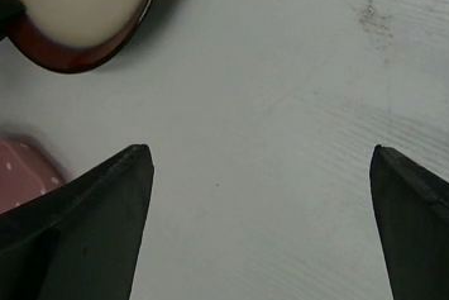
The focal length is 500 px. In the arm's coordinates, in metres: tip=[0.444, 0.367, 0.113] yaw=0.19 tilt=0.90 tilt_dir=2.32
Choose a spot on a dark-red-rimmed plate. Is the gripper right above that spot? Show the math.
Dark-red-rimmed plate: pixel (90, 57)
Spot straight below the gripper: (385, 103)
Error right in the picture ≈ -0.193 m
Error up in the picture ≈ 0.015 m
Picture right, in the arm's axes = (cos(yaw), sin(yaw)) = (cos(0.19), sin(0.19)) = (0.982, 0.189)
Picture up, in the arm's axes = (-sin(yaw), cos(yaw)) = (-0.189, 0.982)
Move = error right × picture right + error up × picture up = -0.193 × (0.982, 0.189) + 0.015 × (-0.189, 0.982) = (-0.192, -0.022) m
New position = tip + move = (0.444, 0.367) + (-0.192, -0.022) = (0.252, 0.345) m
Length of the move = √((-0.192)² + (-0.022)²) = 0.193 m
Lined up (within 0.02 m)? 0.193 ≥ 0.02, so no
